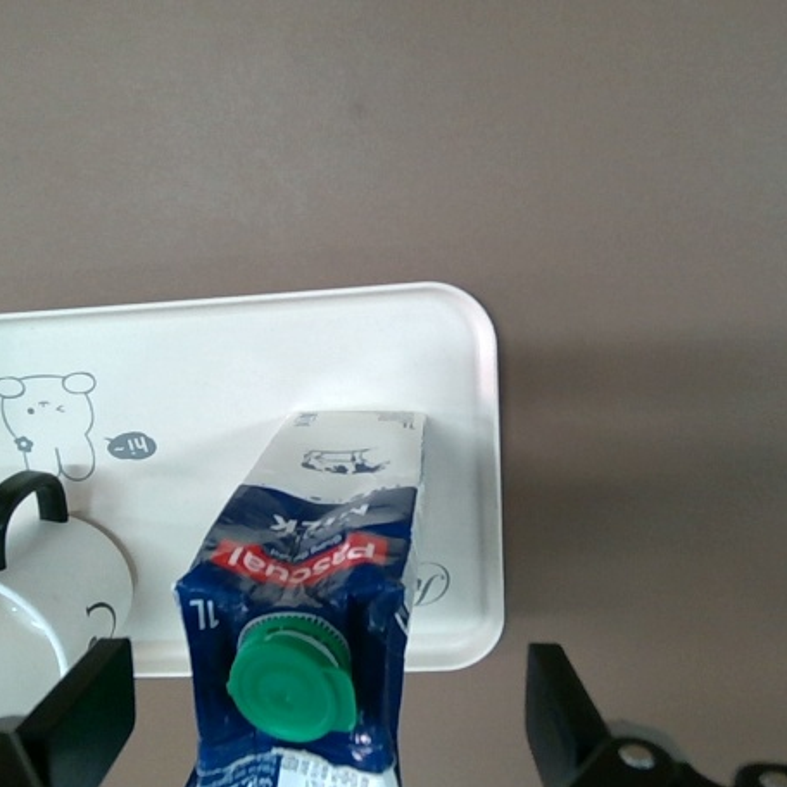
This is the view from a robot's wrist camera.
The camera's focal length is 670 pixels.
I'd like to know the width of the green cap. -> Width-wise, the green cap comes in at 3.2cm.
Depth of the green cap from the viewer? -> The distance from the camera to the green cap is 17.0cm.
I need the actual distance from the tray at [156, 404] to the green cap at [290, 686], not the on-screen one. -> From the tray at [156, 404] to the green cap at [290, 686] it is 23.3cm.
